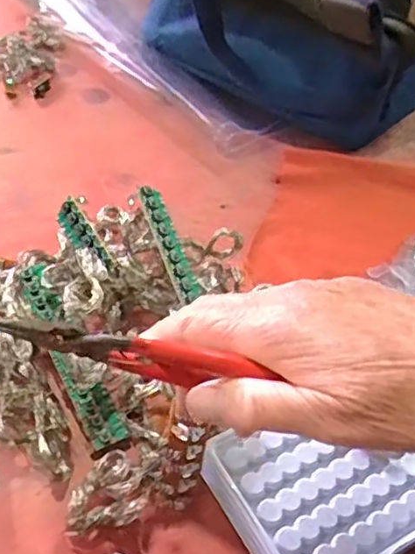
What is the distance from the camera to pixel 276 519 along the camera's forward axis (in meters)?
0.310

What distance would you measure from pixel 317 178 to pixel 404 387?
30.4cm

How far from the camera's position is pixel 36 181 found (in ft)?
1.584

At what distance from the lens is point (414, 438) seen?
0.733 ft

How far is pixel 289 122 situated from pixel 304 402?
14.19 inches

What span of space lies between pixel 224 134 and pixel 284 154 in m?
0.052

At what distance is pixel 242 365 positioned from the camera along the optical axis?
0.242 meters

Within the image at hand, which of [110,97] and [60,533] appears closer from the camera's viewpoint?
[60,533]

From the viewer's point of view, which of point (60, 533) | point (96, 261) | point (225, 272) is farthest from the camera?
point (225, 272)

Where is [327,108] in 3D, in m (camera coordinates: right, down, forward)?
(0.096, -0.136, 0.532)

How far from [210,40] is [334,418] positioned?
0.401 m

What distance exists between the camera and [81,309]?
1.130ft

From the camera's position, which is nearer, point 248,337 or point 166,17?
point 248,337

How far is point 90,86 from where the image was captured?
563 millimetres

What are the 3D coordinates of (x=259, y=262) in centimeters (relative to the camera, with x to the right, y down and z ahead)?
(3.6, -1.0, 44.9)

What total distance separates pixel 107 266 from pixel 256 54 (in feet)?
0.866

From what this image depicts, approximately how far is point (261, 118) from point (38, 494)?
14.45 inches

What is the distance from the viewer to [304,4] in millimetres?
500

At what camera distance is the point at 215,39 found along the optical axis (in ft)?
1.769

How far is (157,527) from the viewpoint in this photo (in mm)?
325

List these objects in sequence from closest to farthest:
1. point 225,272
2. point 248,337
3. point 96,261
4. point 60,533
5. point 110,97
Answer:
point 248,337 → point 60,533 → point 96,261 → point 225,272 → point 110,97

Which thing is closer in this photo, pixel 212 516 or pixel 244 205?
pixel 212 516

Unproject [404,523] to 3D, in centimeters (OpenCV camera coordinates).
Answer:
(10.0, 12.6, 31.9)
